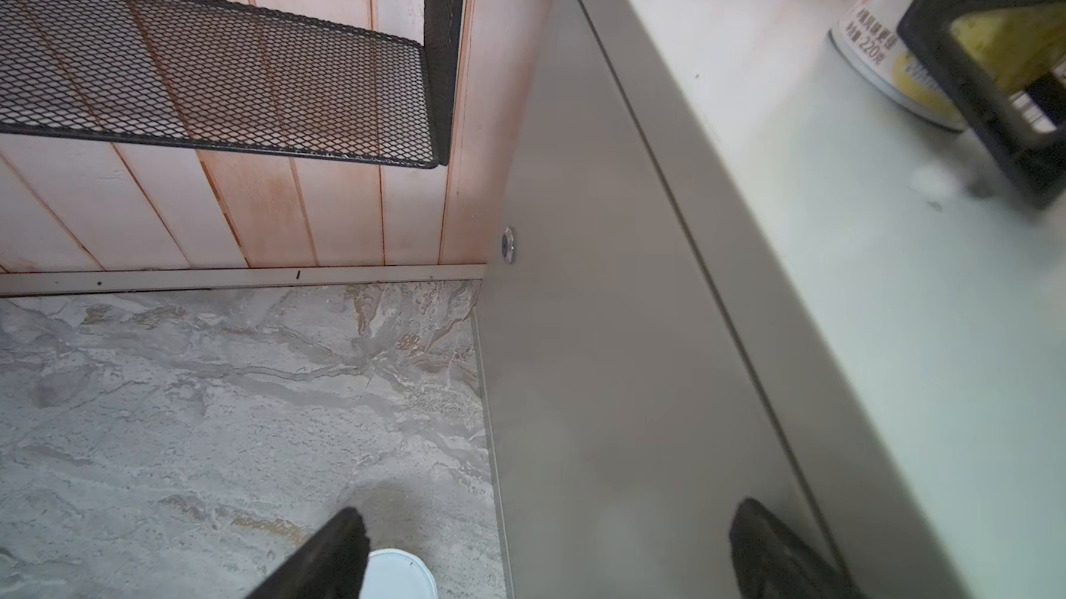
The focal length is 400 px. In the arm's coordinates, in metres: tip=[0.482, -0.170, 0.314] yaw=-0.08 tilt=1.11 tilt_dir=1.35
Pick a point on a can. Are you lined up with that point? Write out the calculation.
Can: pixel (1015, 41)
Where the gripper would land if it went straight down: (445, 587)
Gap right in the picture: about 0.150 m
Gap up in the picture: about 0.135 m
Picture right, in the arm's axes = (cos(yaw), sin(yaw)) = (cos(-0.08), sin(-0.08)) = (0.997, -0.080)
Picture up, in the arm's axes = (-sin(yaw), cos(yaw)) = (0.080, 0.997)
Move = gap right * picture right + gap up * picture up = 0.150 * (0.997, -0.080) + 0.135 * (0.080, 0.997) = (0.160, 0.123) m
Target = tip + move = (0.482, -0.170) + (0.160, 0.123) = (0.642, -0.047) m
Distance to move = sqrt(0.160^2 + 0.123^2) = 0.202 m
Lined up (within 0.02 m)? 0.202 >= 0.02, so no
